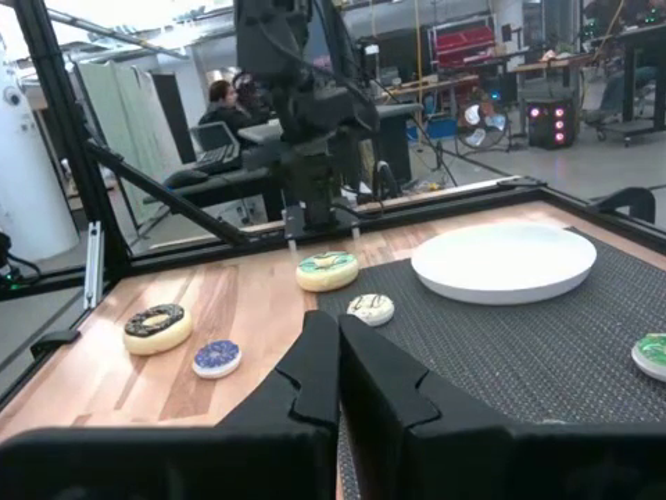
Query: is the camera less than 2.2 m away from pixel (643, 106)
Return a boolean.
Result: false
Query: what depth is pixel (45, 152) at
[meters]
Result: 3.113 m
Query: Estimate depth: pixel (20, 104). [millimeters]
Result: 2971 mm
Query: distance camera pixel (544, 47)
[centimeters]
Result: 380.7 cm
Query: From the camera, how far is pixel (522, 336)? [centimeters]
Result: 41.0 cm
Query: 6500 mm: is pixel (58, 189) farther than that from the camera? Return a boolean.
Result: false
